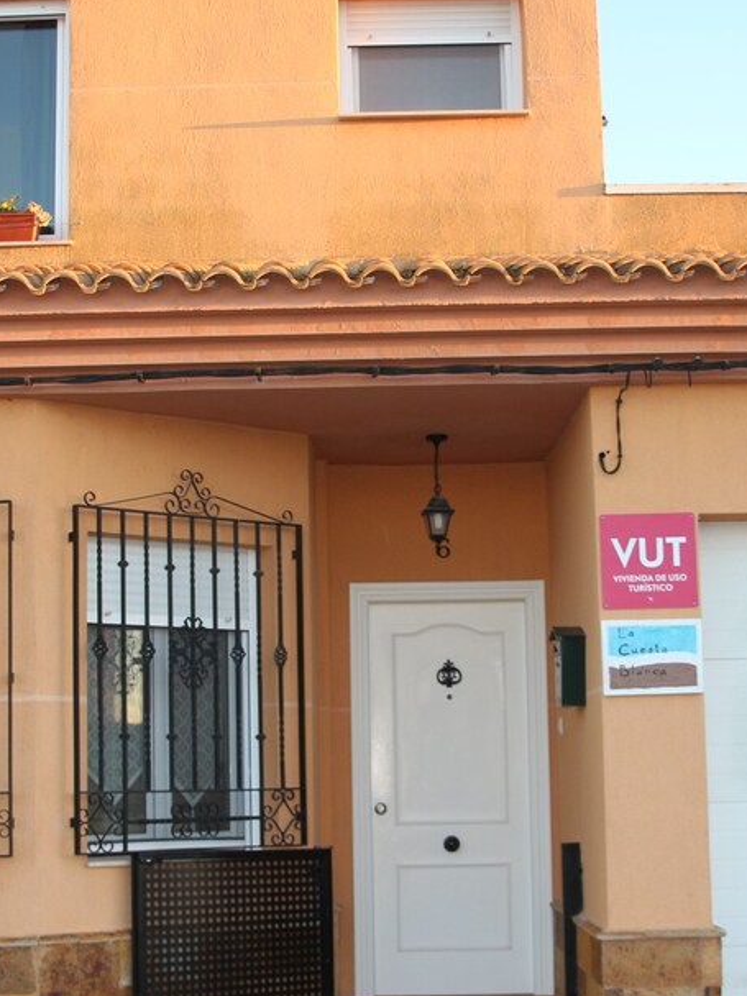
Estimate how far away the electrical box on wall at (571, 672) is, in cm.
804.7
